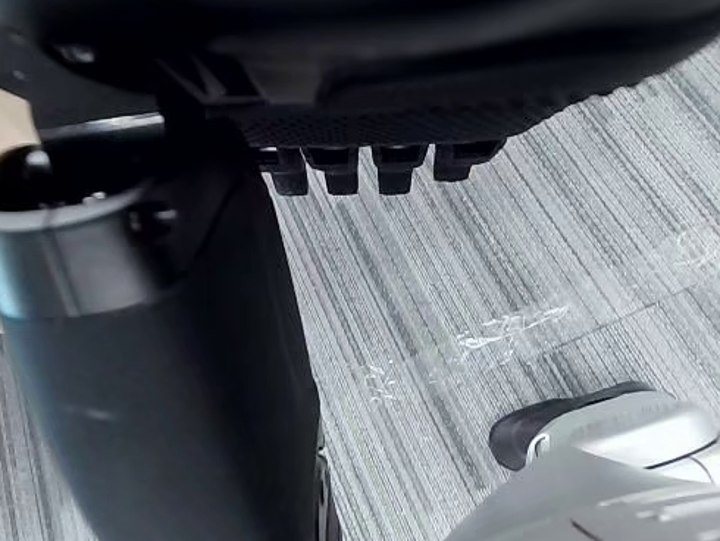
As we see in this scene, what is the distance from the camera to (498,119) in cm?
6.9

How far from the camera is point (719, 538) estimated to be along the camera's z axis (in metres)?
0.151

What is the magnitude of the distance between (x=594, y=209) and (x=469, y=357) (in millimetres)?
242

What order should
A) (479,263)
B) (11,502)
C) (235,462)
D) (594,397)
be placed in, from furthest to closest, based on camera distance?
(11,502) > (479,263) > (594,397) > (235,462)

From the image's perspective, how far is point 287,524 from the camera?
2.86 inches

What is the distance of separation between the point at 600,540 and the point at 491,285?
43.2 centimetres

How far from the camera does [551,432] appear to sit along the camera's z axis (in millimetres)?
467

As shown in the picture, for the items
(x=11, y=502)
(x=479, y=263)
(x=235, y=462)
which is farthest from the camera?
(x=11, y=502)

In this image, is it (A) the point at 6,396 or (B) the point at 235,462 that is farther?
(A) the point at 6,396

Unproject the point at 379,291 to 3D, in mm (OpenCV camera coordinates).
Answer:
(27, 29, 610)

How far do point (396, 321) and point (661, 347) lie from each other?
30.4 centimetres

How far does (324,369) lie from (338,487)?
14.5cm

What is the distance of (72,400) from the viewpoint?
0.168ft

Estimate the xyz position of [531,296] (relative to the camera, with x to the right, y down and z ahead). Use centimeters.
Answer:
(21.3, 3.1, 56.3)

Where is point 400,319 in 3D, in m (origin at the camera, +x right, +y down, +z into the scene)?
(0.054, 0.065, 0.597)

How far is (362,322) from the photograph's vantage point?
0.608m

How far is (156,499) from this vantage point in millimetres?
58

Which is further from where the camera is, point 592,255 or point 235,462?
point 592,255

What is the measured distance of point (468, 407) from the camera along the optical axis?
0.557 meters

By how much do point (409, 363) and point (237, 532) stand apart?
53.1 centimetres

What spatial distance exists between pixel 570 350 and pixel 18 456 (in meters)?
0.834

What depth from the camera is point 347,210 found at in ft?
2.121

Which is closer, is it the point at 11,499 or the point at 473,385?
the point at 473,385
